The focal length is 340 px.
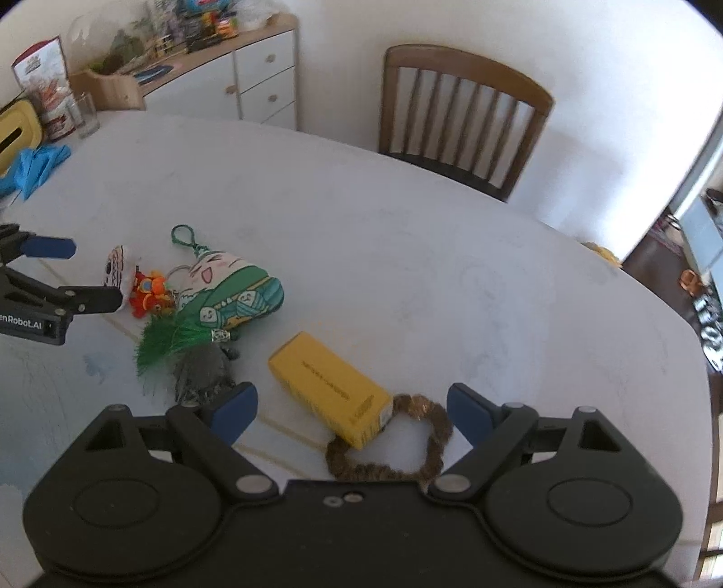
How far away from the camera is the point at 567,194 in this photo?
873 mm

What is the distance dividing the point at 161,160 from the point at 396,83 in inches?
26.38

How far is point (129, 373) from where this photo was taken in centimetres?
20.8

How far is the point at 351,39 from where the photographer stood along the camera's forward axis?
74.9 cm

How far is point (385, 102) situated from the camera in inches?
31.12

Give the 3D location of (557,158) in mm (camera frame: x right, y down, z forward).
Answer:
(606, -454, 800)

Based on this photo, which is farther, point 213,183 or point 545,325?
point 213,183

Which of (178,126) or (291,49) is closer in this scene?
(178,126)

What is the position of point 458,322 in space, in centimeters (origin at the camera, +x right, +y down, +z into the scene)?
(7.9, 0.9, 25.0)

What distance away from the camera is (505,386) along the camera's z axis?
0.224 metres

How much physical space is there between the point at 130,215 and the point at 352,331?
27.1 centimetres

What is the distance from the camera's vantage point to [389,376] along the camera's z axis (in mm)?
224

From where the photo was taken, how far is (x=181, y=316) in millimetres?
203

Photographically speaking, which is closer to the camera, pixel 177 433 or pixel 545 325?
pixel 177 433

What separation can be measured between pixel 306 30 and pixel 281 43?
0.341 feet

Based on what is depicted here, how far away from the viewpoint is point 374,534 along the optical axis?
45mm

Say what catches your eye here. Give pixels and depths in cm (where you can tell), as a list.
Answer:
- glass [86, 115]
- yellow box [329, 391]: 17.8 cm

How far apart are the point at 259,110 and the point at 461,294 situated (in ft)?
2.858
